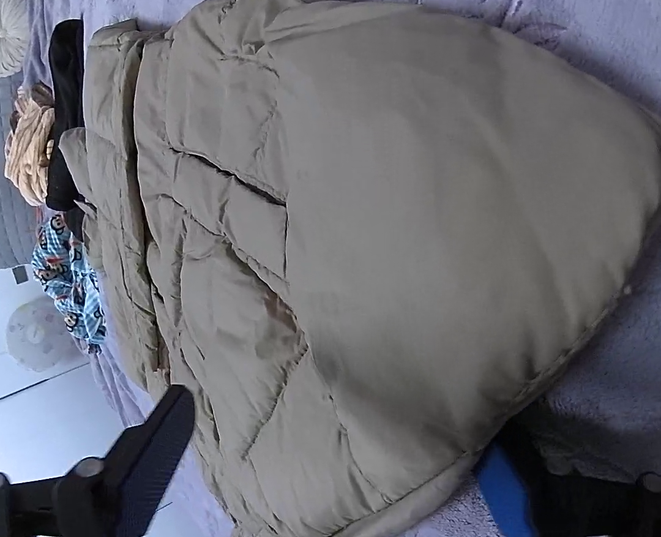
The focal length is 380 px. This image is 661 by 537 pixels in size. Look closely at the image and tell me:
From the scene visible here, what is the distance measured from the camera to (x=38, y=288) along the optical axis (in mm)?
2001

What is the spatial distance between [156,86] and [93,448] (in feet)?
7.704

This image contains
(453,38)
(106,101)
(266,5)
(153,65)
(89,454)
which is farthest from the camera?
(89,454)

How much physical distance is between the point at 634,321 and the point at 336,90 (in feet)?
0.293

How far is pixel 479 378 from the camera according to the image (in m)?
0.072

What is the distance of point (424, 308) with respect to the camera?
0.079 metres

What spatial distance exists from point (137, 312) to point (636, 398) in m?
0.472

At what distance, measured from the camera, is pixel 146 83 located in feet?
0.747

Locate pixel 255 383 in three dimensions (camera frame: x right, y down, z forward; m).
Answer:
(-0.037, 0.057, 0.180)

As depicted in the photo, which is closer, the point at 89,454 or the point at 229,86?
the point at 229,86

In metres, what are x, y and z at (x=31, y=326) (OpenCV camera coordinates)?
(-1.889, 0.337, 1.828)

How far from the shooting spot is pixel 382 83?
0.074m

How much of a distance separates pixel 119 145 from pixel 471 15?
293 mm

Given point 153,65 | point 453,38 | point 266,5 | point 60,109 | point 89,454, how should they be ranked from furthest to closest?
1. point 89,454
2. point 60,109
3. point 153,65
4. point 266,5
5. point 453,38

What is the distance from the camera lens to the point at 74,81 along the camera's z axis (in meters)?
0.542

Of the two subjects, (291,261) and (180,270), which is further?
(180,270)

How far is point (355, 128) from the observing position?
0.273 feet

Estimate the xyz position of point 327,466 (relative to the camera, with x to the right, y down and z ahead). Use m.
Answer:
(-0.001, 0.073, 0.128)

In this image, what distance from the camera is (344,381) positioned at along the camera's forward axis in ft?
0.365

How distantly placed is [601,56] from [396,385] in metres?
0.102

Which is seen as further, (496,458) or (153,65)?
(153,65)

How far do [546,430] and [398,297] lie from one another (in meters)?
0.059

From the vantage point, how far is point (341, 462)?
0.120m
